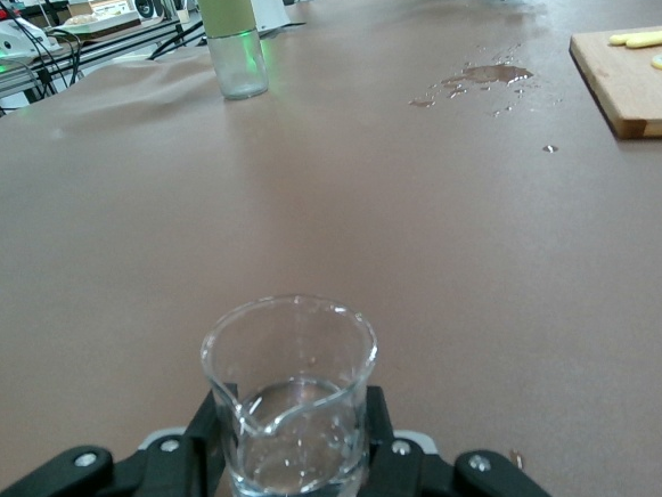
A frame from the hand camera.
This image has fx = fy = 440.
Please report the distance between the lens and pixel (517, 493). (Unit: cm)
roughly 9.7 cm
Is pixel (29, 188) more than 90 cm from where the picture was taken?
no
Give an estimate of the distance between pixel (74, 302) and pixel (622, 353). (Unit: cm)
roughly 30.3 cm
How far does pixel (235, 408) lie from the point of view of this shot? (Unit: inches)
roughly 5.3 in
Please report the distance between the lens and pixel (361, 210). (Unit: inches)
roughly 12.7 in
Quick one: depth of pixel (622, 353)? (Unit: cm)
roughly 18.9 cm
